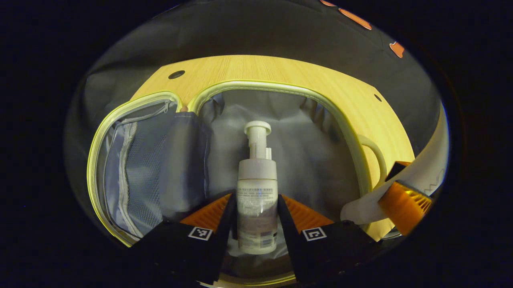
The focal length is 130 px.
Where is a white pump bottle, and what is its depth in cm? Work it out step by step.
Pixel: (257, 183)
Opposite edges: (237, 187), (277, 187)
Apparent span = 277 - 237 = 40 px
Real span: about 4.2 cm
Depth = focal length * real span / apparent span = 130 * 4.2 / 40 = 13.7 cm
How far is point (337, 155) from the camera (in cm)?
19.5
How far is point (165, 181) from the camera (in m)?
0.116
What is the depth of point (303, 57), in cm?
37.2
